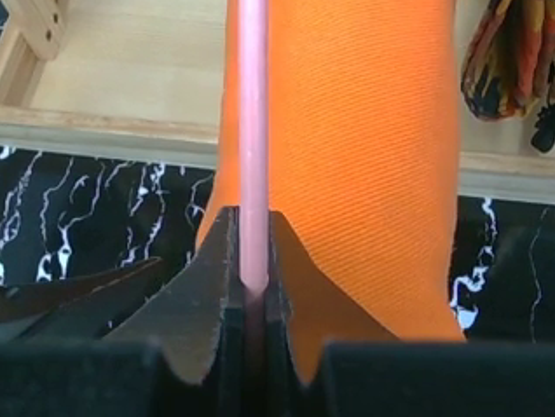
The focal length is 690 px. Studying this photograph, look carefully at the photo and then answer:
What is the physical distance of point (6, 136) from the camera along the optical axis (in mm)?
613

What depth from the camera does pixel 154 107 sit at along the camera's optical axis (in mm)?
629

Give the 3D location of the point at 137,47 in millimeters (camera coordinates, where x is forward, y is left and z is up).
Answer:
(658, 138, 158)

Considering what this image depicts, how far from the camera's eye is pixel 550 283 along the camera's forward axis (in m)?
0.102

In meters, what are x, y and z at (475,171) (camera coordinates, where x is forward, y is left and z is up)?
(0.543, -0.156, 0.030)

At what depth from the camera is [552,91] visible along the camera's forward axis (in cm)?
52.7

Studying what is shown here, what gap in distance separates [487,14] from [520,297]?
13.01 inches

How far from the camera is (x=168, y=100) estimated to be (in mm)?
631

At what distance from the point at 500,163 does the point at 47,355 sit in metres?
0.534

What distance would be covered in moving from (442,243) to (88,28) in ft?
1.845

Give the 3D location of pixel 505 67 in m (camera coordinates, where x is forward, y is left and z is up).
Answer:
(0.458, -0.154, 0.096)

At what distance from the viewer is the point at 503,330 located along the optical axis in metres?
0.123

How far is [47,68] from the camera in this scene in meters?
0.655

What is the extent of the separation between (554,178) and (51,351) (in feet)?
1.791

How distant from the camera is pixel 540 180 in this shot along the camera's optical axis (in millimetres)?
539

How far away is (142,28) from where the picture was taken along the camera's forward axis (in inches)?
26.22

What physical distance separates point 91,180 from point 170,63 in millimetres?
136

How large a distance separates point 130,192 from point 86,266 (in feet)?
0.241
